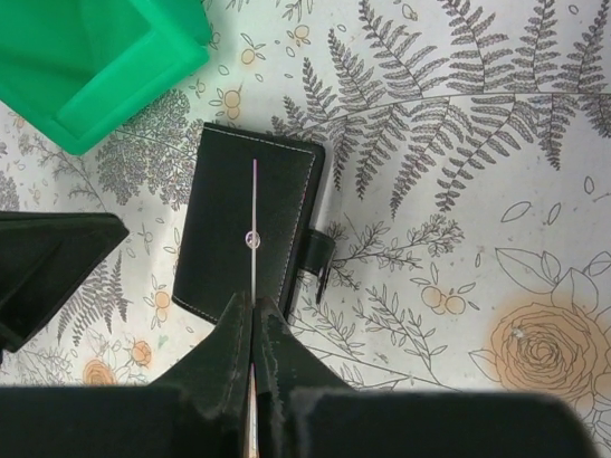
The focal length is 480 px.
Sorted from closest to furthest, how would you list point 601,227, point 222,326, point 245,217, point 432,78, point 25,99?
1. point 222,326
2. point 601,227
3. point 432,78
4. point 245,217
5. point 25,99

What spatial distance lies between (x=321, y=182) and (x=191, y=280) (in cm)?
9.1

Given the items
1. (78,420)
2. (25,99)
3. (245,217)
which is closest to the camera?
(78,420)

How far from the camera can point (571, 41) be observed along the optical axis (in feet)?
0.634

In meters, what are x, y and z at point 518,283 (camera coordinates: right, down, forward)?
(0.086, 0.022, 0.204)

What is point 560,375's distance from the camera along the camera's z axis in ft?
0.648

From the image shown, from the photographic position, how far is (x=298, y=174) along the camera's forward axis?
231 millimetres

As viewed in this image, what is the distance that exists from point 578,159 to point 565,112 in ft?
0.061

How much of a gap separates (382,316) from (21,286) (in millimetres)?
182

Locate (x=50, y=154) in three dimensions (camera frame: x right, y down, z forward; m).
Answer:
(-0.197, -0.058, 0.356)

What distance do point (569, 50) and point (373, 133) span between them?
8.1 centimetres

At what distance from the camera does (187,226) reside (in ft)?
0.887

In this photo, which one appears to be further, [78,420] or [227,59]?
[227,59]

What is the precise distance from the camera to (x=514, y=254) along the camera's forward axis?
20.4 cm

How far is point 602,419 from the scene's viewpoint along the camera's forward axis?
0.627ft

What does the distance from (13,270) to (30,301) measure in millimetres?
18

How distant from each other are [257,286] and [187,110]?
0.119 m

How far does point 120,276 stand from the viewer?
32.2 cm

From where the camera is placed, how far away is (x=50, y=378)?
369 mm

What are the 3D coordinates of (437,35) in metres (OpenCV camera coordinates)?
(0.056, -0.083, 0.216)

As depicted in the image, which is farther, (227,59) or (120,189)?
(120,189)

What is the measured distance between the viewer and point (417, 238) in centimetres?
22.3
